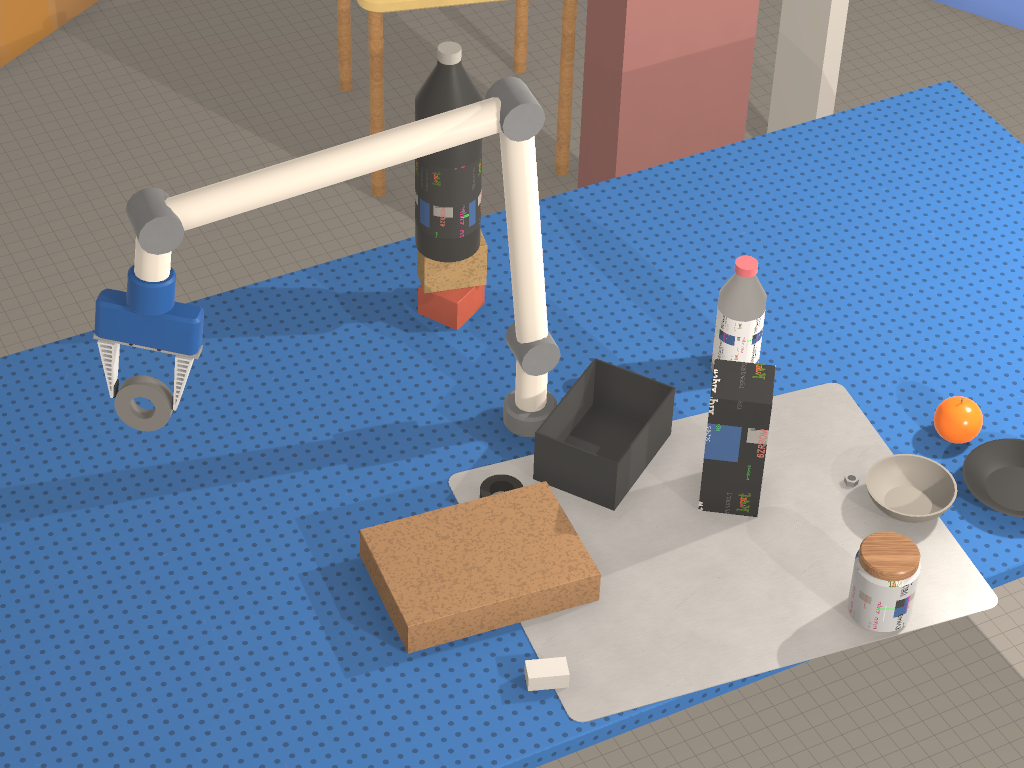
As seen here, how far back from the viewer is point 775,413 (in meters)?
3.09

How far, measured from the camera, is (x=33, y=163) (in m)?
4.74

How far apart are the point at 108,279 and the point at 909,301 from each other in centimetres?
178.3

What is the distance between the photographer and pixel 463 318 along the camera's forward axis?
126.30 inches

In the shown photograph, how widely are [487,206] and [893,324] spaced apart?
1566 mm

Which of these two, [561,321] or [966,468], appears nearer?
[966,468]

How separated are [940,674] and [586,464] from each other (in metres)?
1.09

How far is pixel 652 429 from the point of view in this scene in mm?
2974

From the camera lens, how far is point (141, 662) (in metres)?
2.74

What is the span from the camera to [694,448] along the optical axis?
303.6 centimetres

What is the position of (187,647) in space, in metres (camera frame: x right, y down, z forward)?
(-0.383, 0.311, 2.756)

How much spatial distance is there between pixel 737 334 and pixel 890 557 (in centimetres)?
45.1

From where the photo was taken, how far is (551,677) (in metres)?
2.71

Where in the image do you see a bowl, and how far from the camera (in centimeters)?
[911,487], 298.6 centimeters

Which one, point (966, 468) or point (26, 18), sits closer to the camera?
point (966, 468)

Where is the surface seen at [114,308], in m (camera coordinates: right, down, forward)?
(-0.461, -0.087, 2.706)

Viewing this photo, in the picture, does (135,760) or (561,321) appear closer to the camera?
(135,760)

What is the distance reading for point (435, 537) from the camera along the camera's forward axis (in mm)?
2835
